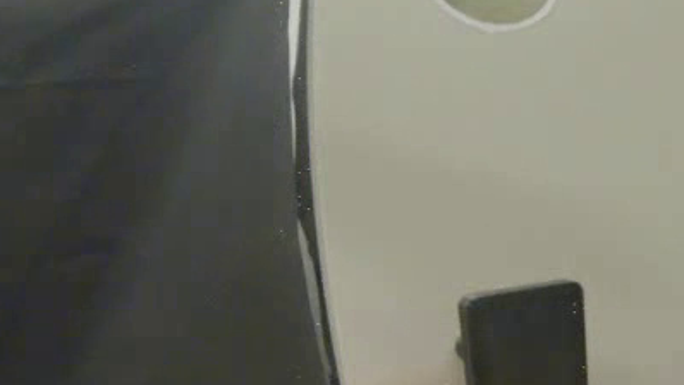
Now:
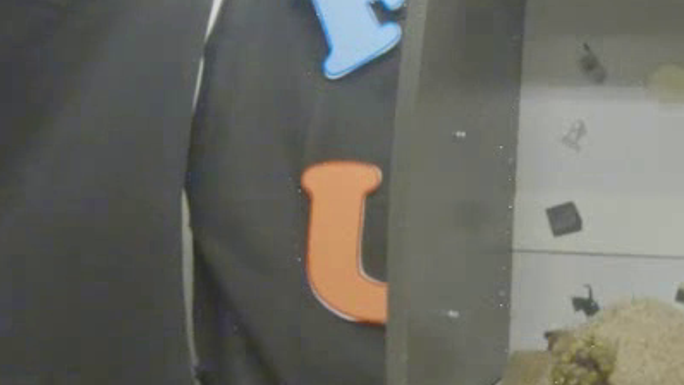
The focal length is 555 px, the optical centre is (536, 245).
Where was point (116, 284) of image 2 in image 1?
[249, 309]
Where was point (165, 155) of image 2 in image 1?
[275, 195]
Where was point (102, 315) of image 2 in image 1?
[240, 336]
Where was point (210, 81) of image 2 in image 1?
[301, 123]
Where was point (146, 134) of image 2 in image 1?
[254, 180]
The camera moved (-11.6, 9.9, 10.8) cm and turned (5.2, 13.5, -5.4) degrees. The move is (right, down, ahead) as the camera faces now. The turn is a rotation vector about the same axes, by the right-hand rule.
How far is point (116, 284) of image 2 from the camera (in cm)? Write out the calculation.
Same point in image 1: (249, 309)
Lens distortion: too large to triangulate
Depth by eye ≈ 78.6 cm
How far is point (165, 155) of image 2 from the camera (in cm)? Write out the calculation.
Same point in image 1: (275, 195)
Lens distortion: too large to triangulate
Depth by eye ≈ 88.2 cm
